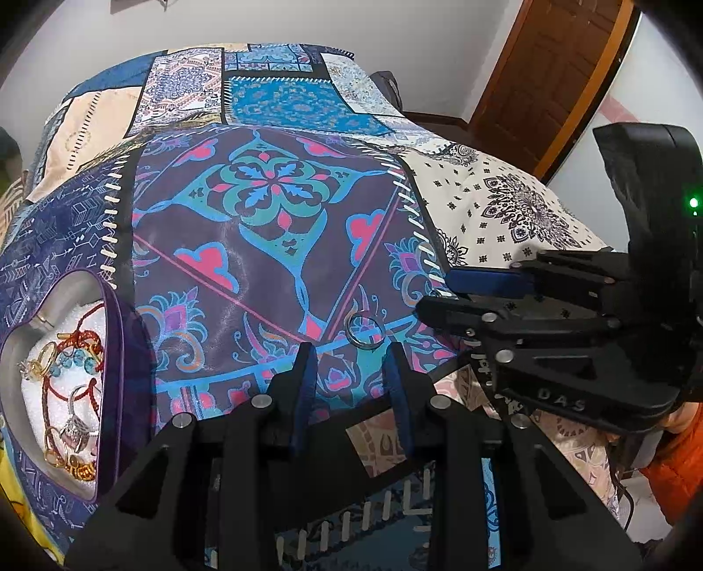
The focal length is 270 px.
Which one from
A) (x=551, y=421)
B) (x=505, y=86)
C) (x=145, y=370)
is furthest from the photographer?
(x=505, y=86)

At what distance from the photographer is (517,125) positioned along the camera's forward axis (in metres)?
1.327

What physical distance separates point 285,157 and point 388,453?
18.7 centimetres

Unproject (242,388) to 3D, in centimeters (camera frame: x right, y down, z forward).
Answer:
(-4.8, 4.7, 10.6)

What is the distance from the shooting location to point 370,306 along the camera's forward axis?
14.8 cm

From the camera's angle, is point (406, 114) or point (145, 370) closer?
point (145, 370)

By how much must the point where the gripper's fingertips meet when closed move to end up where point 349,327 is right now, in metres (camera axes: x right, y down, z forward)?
(-0.001, -0.012, 0.009)

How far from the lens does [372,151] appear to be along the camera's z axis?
20.3cm

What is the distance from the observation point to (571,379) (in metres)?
0.067

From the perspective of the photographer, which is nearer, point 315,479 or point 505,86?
point 315,479

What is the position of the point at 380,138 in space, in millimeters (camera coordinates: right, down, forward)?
(34, -176, 295)

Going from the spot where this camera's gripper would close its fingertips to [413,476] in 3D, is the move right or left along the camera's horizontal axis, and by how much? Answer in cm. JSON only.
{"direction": "right", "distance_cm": 2.7}

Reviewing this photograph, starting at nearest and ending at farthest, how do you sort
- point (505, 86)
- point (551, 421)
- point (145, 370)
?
point (145, 370) < point (551, 421) < point (505, 86)

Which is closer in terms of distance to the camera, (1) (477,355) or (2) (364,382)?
(2) (364,382)

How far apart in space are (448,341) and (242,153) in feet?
0.587

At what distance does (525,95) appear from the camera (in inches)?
45.94

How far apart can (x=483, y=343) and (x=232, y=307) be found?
0.386 feet

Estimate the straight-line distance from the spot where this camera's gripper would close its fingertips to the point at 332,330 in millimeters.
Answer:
15

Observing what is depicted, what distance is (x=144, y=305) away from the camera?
0.355 feet

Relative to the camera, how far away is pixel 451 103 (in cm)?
159.8

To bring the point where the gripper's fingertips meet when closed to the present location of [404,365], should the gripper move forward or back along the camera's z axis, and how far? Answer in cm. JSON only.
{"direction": "back", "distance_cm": 3.2}

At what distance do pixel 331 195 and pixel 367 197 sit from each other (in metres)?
0.025

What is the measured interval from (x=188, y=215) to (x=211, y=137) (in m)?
0.080

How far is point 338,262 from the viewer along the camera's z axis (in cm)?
14.8

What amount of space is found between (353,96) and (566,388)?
576 millimetres

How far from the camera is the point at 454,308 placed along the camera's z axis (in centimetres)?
13.3

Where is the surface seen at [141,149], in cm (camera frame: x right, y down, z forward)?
(-16.2, -10.2, 14.0)
